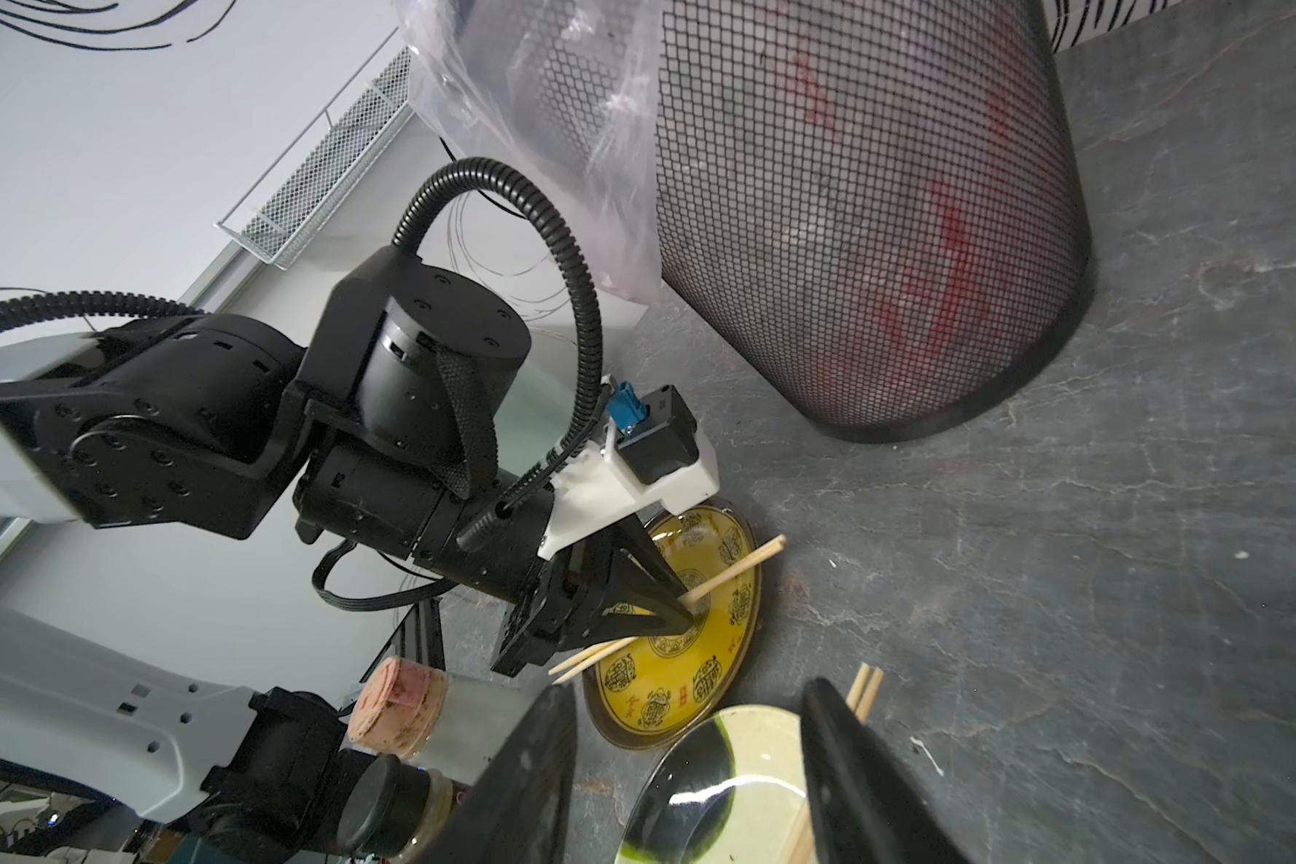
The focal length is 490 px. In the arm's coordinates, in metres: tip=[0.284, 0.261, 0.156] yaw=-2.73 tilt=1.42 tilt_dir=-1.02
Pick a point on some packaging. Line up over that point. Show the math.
Packaging: at (503, 45)
Going straight down, the gripper lands: below the image
Gap right in the image ≈ 0.014 m
Gap up in the image ≈ 0.144 m
Image right, in the arm's axes = (cos(yaw), sin(yaw)) = (cos(-2.73), sin(-2.73)) = (-0.916, -0.400)
Image up, in the arm's axes = (-sin(yaw), cos(yaw)) = (0.400, -0.916)
Move = gap right × image right + gap up × image up = 0.014 × (-0.916, -0.400) + 0.144 × (0.400, -0.916) = (0.045, -0.138) m
New position = tip + move = (0.284, 0.261) + (0.045, -0.138) = (0.329, 0.123) m
Distance to move = √(0.045² + (-0.138)²) = 0.145 m
Lined up already (within 0.02 m)? 0.145 ≥ 0.02, so no
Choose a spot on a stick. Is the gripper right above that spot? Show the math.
Stick: at (765, 552)
Going straight down, the gripper lands: below the image
Gap right in the image ≈ -0.050 m
Gap up in the image ≈ 0.130 m
Image right, in the arm's axes = (cos(yaw), sin(yaw)) = (cos(-2.73), sin(-2.73)) = (-0.916, -0.400)
Image up, in the arm's axes = (-sin(yaw), cos(yaw)) = (0.400, -0.916)
Move = gap right × image right + gap up × image up = -0.050 × (-0.916, -0.400) + 0.130 × (0.400, -0.916) = (0.098, -0.099) m
New position = tip + move = (0.284, 0.261) + (0.098, -0.099) = (0.382, 0.162) m
Distance to move = √(0.098² + (-0.099)²) = 0.139 m
Lined up (within 0.02 m)? 0.139 ≥ 0.02, so no
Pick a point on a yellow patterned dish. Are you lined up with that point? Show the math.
Yellow patterned dish: at (658, 686)
Going straight down, the gripper lands: below the image
Gap right in the image ≈ -0.146 m
Gap up in the image ≈ 0.096 m
Image right, in the arm's axes = (cos(yaw), sin(yaw)) = (cos(-2.73), sin(-2.73)) = (-0.916, -0.400)
Image up, in the arm's axes = (-sin(yaw), cos(yaw)) = (0.400, -0.916)
Move = gap right × image right + gap up × image up = -0.146 × (-0.916, -0.400) + 0.096 × (0.400, -0.916) = (0.172, -0.030) m
New position = tip + move = (0.284, 0.261) + (0.172, -0.030) = (0.456, 0.231) m
Distance to move = √(0.172² + (-0.030)²) = 0.175 m
Lined up (within 0.02 m)? 0.175 ≥ 0.02, so no
